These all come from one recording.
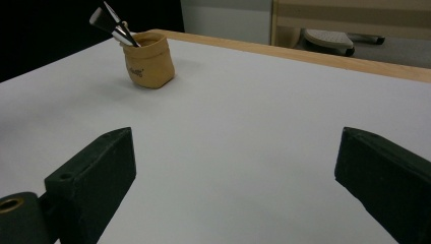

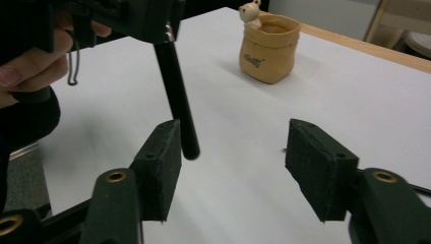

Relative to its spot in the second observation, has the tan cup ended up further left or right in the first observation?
left

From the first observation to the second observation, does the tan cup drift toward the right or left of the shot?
right

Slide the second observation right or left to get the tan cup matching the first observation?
left

